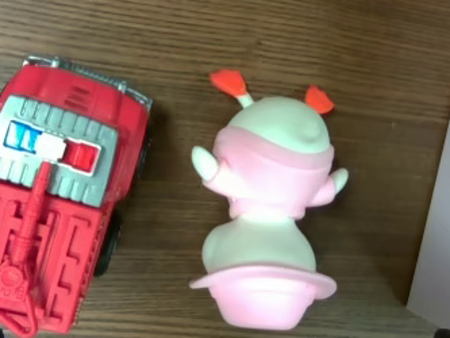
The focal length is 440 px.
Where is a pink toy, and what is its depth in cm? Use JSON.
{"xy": [265, 168], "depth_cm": 18.6}
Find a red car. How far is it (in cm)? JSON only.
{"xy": [37, 226], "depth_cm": 14.5}
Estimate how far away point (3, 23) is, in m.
0.198
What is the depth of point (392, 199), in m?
0.248
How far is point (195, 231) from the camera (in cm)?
22.7
